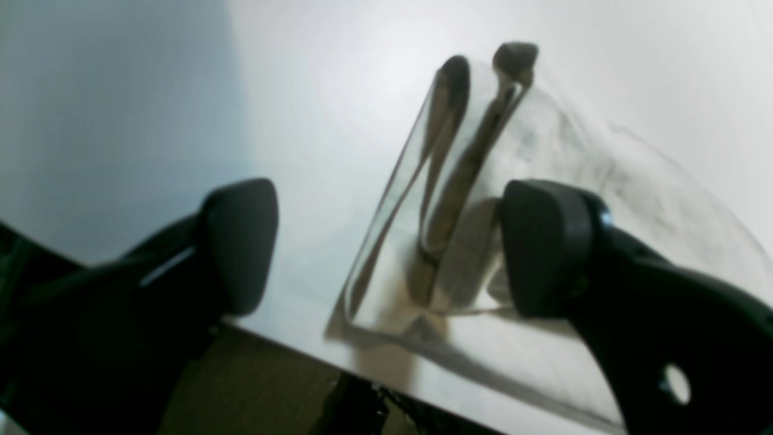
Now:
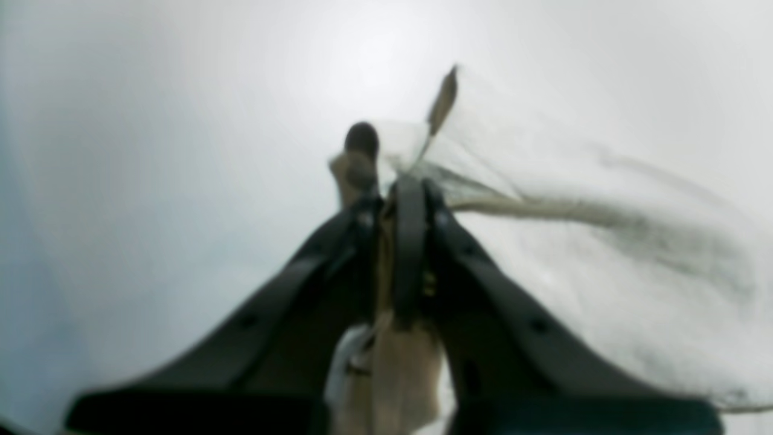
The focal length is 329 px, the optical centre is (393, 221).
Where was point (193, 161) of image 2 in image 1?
[357, 95]
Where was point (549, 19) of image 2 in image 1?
[594, 50]
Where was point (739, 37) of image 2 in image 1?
[723, 91]
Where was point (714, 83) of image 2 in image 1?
[703, 120]
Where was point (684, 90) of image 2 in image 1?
[682, 120]
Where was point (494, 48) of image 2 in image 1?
[557, 62]
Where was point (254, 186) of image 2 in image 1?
[392, 123]
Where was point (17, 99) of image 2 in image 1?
[254, 27]
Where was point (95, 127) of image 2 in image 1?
[300, 58]
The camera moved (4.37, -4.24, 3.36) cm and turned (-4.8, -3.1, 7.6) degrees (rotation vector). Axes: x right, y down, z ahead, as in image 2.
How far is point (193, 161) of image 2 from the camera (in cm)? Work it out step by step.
Match in image 1: (357, 95)
Lens distortion: small
Without the rotation = (357, 95) rotated by (4.8, 3.1, -7.6) degrees = (355, 68)
Parallax in x = 355 − 193 = 162 px
Pixels from centre = 355 − 393 = -38 px
Depth = (focal length × move right − pixels from centre × move ahead) ÷ parallax = (329 × 4.37 − (-38) × 3.36) ÷ 162 = (1437.73 − (-127.68)) ÷ 162 = 1565.41 ÷ 162 = 9.7 cm
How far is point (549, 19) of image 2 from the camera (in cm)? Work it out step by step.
Match in image 1: (594, 50)
Lens distortion: small
Without the rotation = (594, 50) rotated by (4.8, 3.1, -7.6) degrees = (602, -23)
Parallax in x = 602 − 549 = 53 px
Pixels from centre = 602 − 393 = 209 px
Depth = (focal length × move right − pixels from centre × move ahead) ÷ parallax = (329 × 4.37 − 209 × 3.36) ÷ 53 = (1437.73 − 702.24) ÷ 53 = 735.49 ÷ 53 = 13.9 cm
